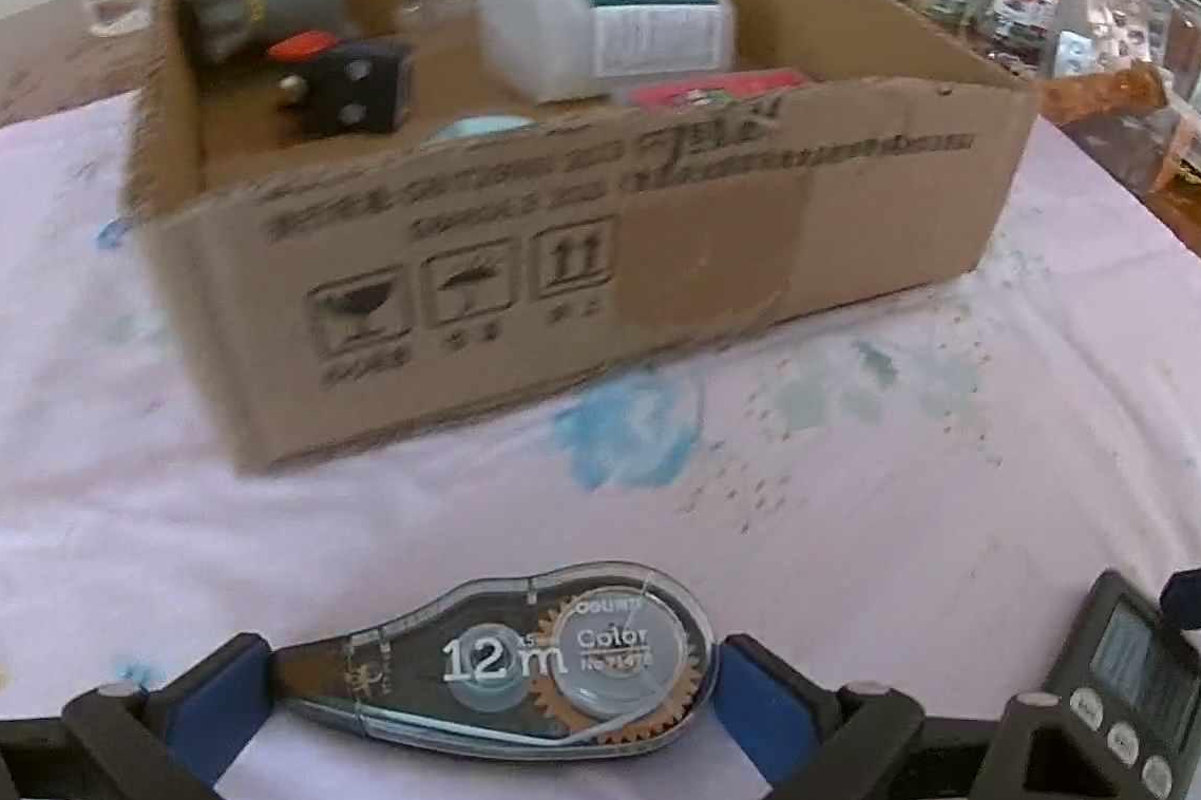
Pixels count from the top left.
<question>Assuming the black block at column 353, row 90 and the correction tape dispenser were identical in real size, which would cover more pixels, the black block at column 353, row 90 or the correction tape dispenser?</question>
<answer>the correction tape dispenser</answer>
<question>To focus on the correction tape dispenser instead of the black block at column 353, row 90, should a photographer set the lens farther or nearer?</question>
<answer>nearer</answer>
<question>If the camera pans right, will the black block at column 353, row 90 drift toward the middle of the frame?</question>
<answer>no</answer>
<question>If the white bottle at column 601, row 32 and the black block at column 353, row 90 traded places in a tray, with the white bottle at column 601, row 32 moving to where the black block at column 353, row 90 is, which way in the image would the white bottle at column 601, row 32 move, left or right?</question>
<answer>left</answer>
